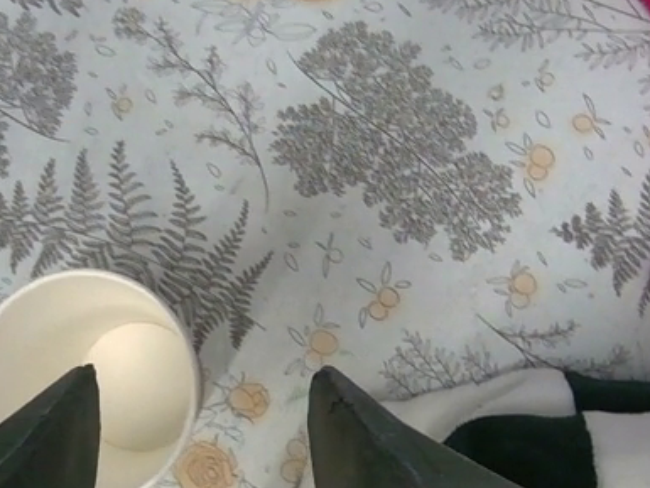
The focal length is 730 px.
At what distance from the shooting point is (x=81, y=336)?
1.057ft

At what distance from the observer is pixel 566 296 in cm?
35.0

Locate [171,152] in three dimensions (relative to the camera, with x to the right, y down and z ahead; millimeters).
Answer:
(-78, -46, 363)

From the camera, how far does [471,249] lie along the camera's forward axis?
35.4cm

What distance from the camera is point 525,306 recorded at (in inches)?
13.75

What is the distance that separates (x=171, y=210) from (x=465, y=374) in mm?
159

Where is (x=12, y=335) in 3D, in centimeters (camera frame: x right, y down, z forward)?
(-12.2, 3.5, 26.8)

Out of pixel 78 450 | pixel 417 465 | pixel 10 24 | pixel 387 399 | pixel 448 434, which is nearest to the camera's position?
pixel 417 465

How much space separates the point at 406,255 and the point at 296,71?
4.18 inches

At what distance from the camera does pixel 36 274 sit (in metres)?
0.35

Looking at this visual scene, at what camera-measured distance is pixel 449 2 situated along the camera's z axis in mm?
376

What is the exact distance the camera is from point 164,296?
0.35m

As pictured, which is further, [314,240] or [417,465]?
[314,240]

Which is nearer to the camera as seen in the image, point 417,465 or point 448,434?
point 417,465

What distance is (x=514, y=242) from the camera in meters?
0.35

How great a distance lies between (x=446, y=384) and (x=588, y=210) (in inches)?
4.03
